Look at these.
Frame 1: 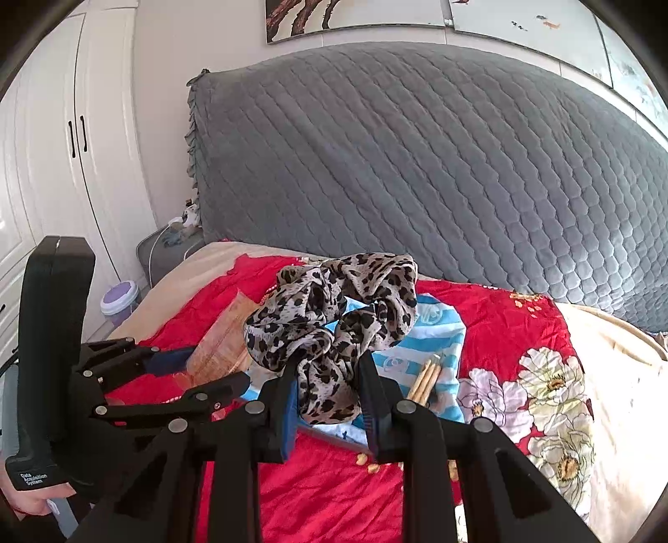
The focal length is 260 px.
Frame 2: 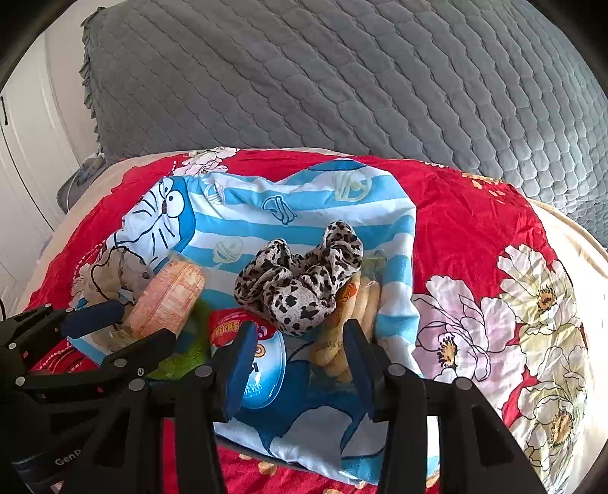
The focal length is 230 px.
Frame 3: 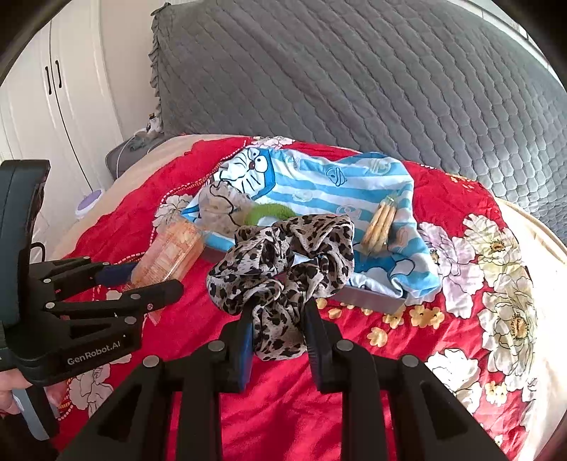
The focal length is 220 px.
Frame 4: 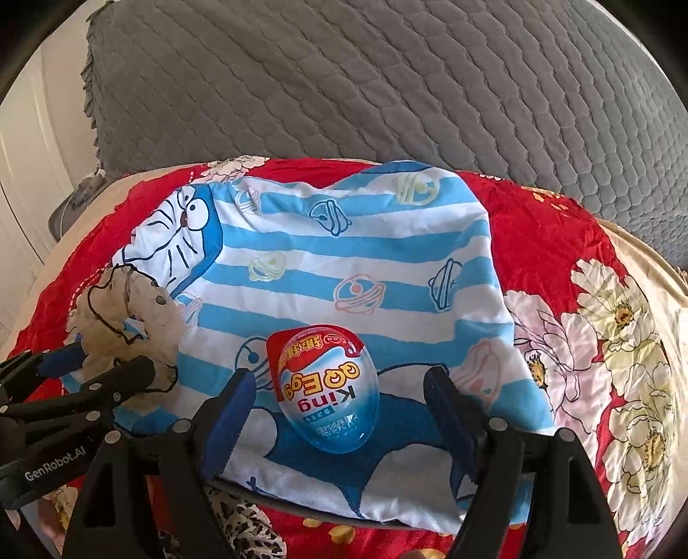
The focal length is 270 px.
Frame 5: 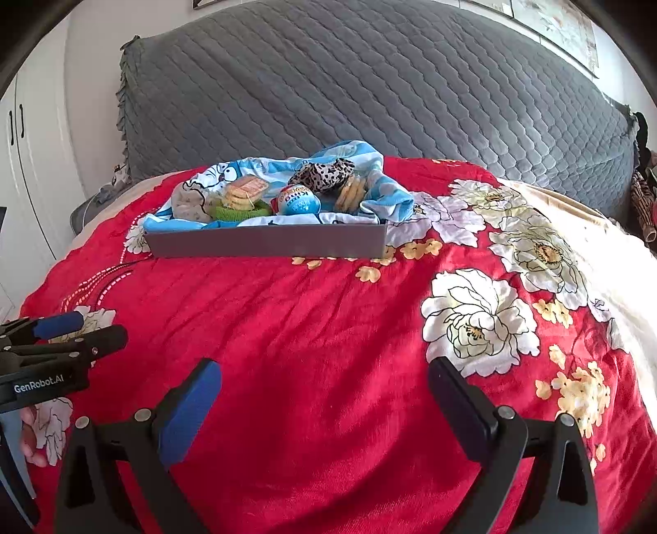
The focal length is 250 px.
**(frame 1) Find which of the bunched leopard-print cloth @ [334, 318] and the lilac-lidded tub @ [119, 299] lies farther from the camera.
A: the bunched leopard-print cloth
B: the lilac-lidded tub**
B: the lilac-lidded tub

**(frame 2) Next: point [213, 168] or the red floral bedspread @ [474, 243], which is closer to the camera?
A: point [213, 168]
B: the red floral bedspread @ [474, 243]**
B: the red floral bedspread @ [474, 243]

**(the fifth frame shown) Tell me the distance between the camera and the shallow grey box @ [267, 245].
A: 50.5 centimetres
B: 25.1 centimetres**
B: 25.1 centimetres

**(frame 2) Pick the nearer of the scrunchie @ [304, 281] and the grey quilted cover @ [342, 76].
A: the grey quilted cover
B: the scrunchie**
B: the scrunchie

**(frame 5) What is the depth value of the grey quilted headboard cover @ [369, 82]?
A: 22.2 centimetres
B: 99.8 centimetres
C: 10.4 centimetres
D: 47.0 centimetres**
D: 47.0 centimetres

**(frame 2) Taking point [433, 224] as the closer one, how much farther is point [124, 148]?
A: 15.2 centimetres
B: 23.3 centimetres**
B: 23.3 centimetres

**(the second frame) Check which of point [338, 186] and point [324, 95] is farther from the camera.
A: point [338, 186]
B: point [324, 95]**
B: point [324, 95]

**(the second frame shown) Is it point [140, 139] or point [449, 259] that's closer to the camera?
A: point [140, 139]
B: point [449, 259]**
B: point [449, 259]

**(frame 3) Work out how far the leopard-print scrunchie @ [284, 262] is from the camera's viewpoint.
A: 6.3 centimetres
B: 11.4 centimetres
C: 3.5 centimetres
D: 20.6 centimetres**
B: 11.4 centimetres

